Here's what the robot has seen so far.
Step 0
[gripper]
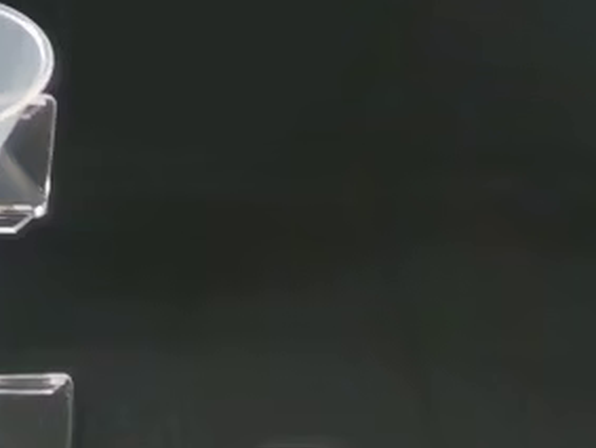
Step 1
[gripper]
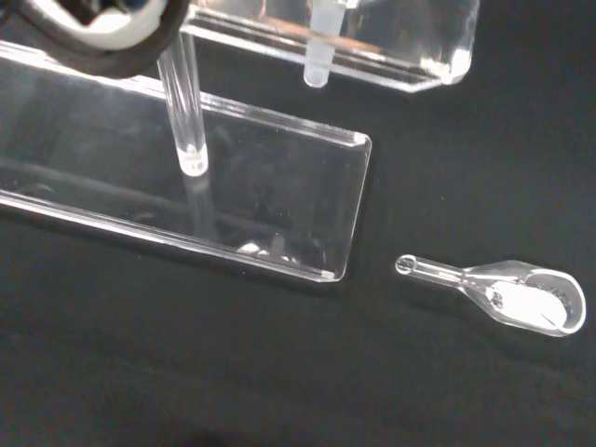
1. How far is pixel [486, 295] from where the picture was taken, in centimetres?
32.5 centimeters.
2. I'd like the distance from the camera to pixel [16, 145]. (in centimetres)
33.0 centimeters.
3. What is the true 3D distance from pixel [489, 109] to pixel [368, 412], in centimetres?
20.8 centimeters.
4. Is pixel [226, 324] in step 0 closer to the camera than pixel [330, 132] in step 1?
No.
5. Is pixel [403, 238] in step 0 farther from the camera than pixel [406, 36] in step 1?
Yes.
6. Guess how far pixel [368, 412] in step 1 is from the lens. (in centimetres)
30.0 centimeters.
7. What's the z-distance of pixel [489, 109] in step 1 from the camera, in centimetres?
37.2 centimeters.
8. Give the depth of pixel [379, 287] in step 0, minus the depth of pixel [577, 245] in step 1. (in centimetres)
37.2 centimeters.
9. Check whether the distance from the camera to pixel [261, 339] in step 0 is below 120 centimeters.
Yes.
